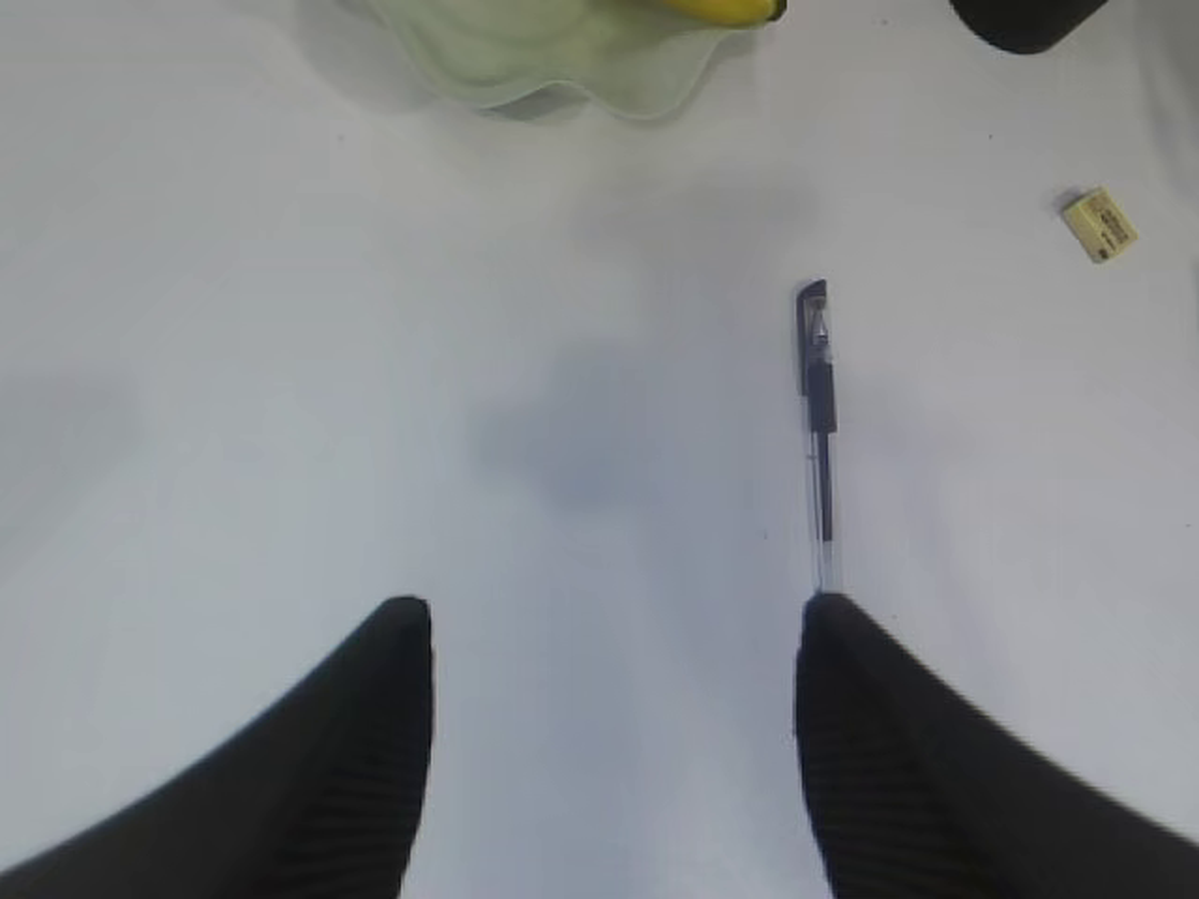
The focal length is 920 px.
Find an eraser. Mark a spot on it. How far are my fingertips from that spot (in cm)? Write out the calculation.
Where the fingertips would meet: at (617, 661), depth ≈ 12.0 cm
Eraser: at (1100, 223), depth ≈ 45.2 cm
Ahead = object depth - fingertip depth = 45.2 - 12.0 = 33.2 cm
Right of the fingertips ≈ 24.1 cm
Down from the fingertips ≈ -12.7 cm
Straight-line distance = √(ahead² + right² + down²) = √(33.2² + 24.1² + (-12.7)²) = 42.9 cm
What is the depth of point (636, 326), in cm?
38.3
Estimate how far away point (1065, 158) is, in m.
0.47
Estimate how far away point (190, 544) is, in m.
0.32
